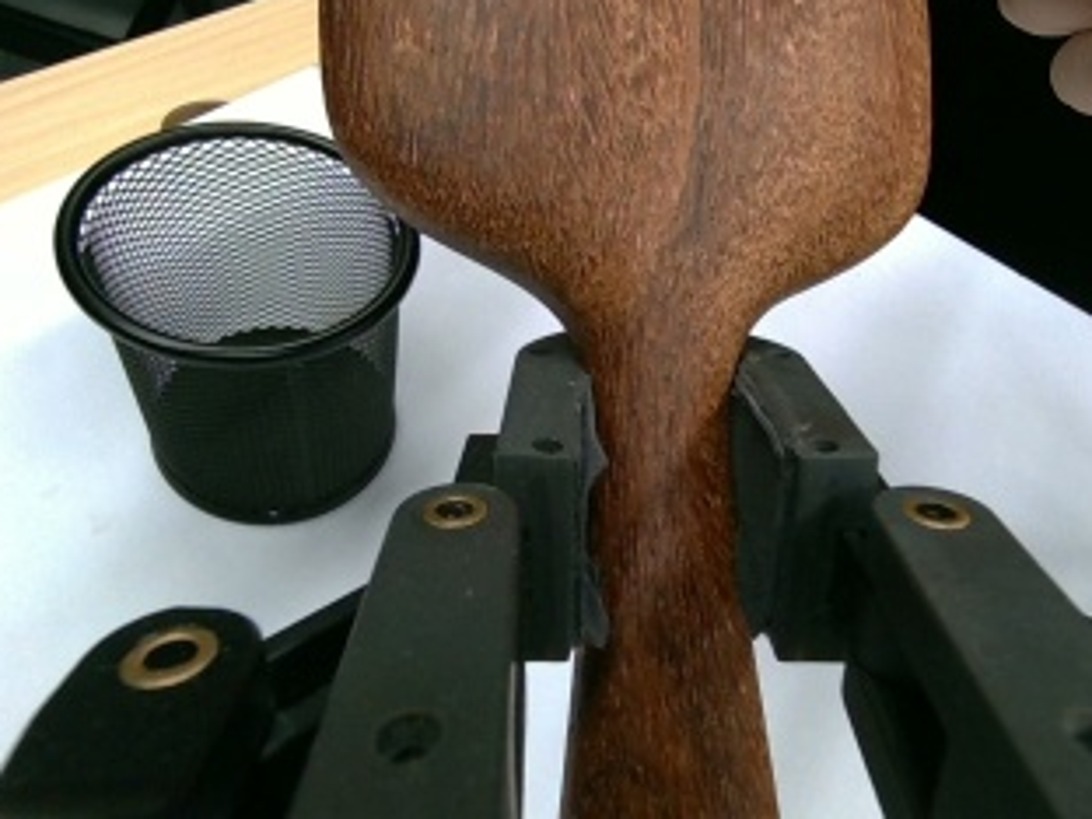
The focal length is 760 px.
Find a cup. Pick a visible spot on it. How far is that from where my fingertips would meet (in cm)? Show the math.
Where the fingertips would meet: at (673, 412), depth ≈ 11.2 cm
Cup: at (236, 257), depth ≈ 25.8 cm
Ahead = object depth − fingertip depth = 25.8 − 11.2 = 14.6 cm
Right of the fingertips ≈ -13.6 cm
Down from the fingertips ≈ -5.0 cm
Distance = √(ahead² + right² + down²) = √(14.6² + (-13.6)² + (-5.0)²) = 20.6 cm
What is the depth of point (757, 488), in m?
0.087
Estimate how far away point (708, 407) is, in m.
0.098
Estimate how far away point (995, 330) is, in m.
0.422
